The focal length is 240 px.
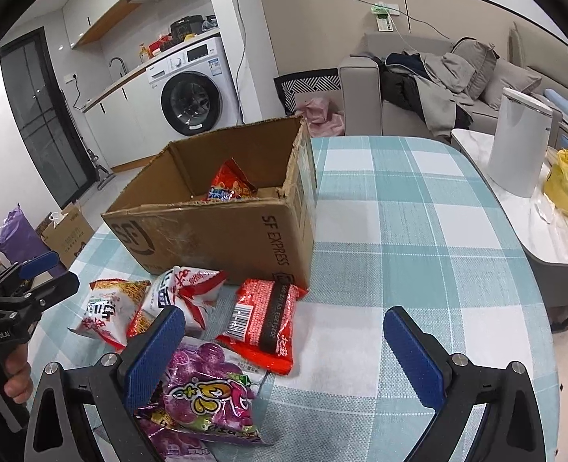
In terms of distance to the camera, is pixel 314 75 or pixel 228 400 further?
pixel 314 75

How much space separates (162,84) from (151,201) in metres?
1.547

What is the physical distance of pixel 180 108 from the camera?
1.427m

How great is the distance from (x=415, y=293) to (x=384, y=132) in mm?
1063

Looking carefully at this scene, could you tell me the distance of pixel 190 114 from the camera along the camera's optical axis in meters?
1.505

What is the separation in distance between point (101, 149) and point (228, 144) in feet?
8.499

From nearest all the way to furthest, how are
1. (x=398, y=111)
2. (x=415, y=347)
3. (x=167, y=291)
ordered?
(x=415, y=347) < (x=167, y=291) < (x=398, y=111)

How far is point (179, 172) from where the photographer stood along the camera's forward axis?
0.990 feet

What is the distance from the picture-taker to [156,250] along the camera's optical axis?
20.0 cm

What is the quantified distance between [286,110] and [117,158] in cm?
171.9

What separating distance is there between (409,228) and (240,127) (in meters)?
0.212

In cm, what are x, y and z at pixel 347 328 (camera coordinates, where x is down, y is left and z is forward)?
(7.3, -4.8, 16.8)

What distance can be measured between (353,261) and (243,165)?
0.564 ft

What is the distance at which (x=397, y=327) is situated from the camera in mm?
90

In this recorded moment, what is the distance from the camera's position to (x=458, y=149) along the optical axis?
1.833 feet

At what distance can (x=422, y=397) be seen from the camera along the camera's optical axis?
0.192 feet

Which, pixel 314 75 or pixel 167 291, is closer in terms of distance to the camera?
pixel 167 291

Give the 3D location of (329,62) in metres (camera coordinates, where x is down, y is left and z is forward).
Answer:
(-1.464, -0.392, 1.695)

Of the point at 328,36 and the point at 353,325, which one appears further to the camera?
the point at 328,36

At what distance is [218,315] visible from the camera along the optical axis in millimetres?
196

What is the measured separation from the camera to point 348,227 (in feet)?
0.807

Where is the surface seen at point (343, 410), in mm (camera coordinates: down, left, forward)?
(117, -39, 122)

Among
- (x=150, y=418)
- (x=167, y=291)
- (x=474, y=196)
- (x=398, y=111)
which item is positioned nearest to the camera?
(x=150, y=418)
